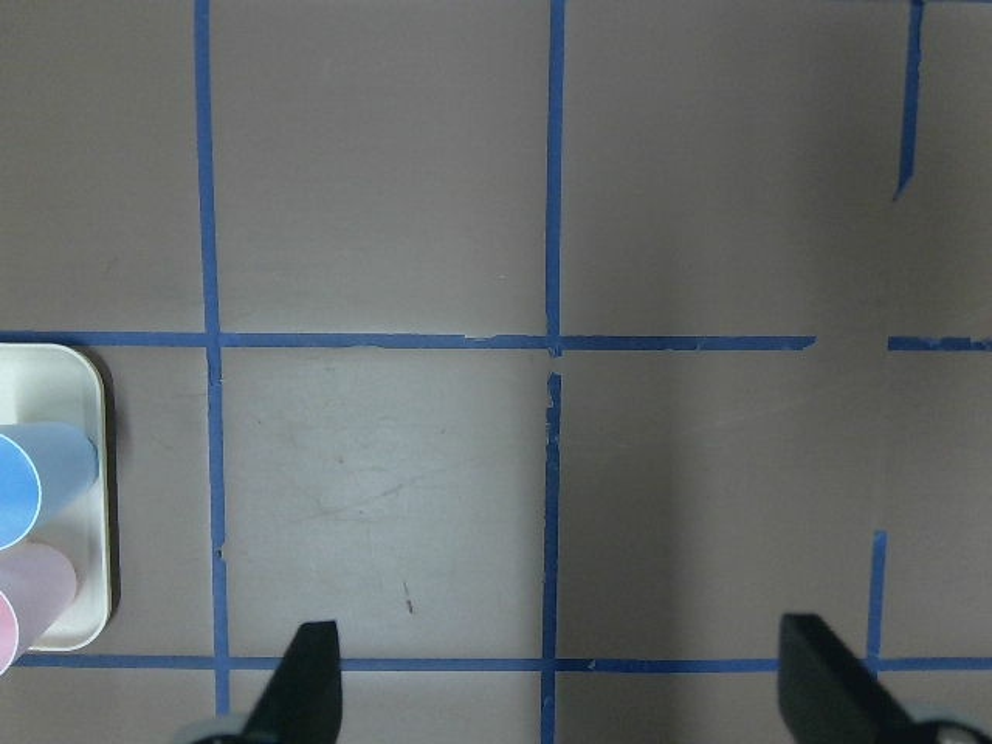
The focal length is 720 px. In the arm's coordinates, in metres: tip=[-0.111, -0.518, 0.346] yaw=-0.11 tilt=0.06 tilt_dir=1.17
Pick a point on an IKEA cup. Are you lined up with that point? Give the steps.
IKEA cup: at (47, 456)
Going straight down, the gripper lands at: (514, 426)
Error right in the picture ≈ -0.296 m
Error up in the picture ≈ -0.006 m
Picture right, in the arm's axes = (cos(yaw), sin(yaw)) = (cos(-0.11), sin(-0.11)) = (0.994, -0.110)
Picture up, in the arm's axes = (-sin(yaw), cos(yaw)) = (0.110, 0.994)
Move = error right · picture right + error up · picture up = -0.296 · (0.994, -0.110) + (-0.006) · (0.110, 0.994) = (-0.295, 0.027) m
Goal = tip + move = (-0.111, -0.518) + (-0.295, 0.027) = (-0.406, -0.491) m
Length of the move = √((-0.295)² + 0.027²) = 0.296 m
Lined up (within 0.02 m)? 0.296 ≥ 0.02, so no
